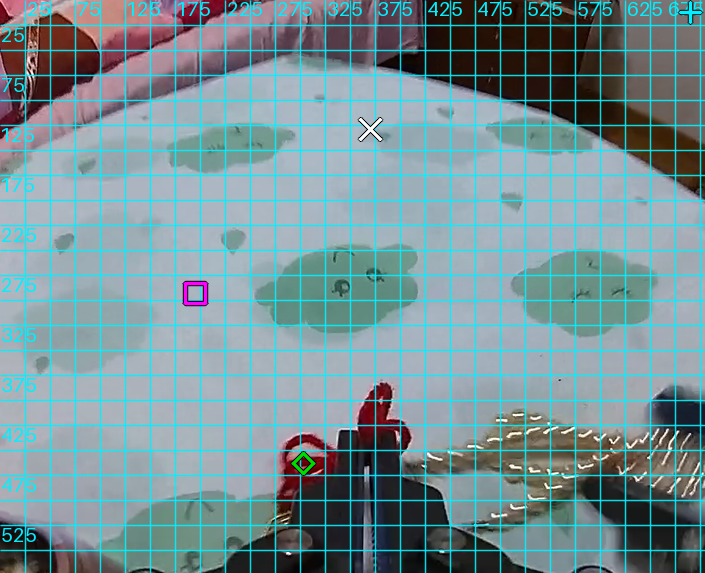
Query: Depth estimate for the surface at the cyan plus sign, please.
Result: 43.7 inches
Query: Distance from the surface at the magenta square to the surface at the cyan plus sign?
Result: 69.0 inches
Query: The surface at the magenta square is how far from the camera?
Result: 7.6 inches
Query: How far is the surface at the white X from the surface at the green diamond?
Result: 7.6 inches
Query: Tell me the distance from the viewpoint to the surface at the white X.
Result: 10.5 inches
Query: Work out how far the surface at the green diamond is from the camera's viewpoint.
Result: 5.7 inches
